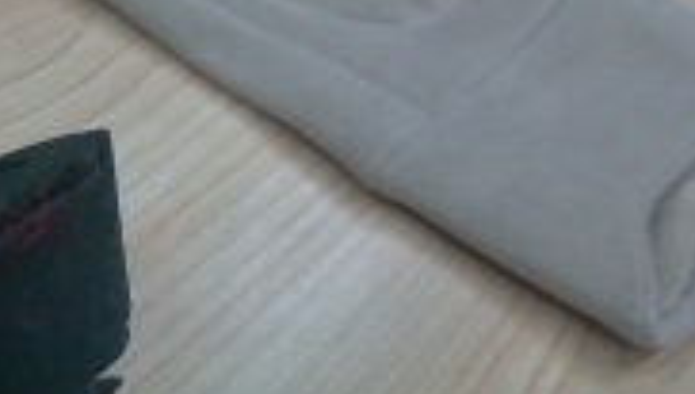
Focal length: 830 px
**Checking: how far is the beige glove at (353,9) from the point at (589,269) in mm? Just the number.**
84

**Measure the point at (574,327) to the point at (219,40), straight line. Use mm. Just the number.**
96

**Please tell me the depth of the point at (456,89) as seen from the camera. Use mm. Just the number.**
178

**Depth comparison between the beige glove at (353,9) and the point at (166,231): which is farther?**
beige glove at (353,9)

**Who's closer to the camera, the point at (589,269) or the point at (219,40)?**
point at (589,269)

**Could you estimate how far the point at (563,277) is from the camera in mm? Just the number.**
145

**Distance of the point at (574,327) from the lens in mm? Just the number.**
144

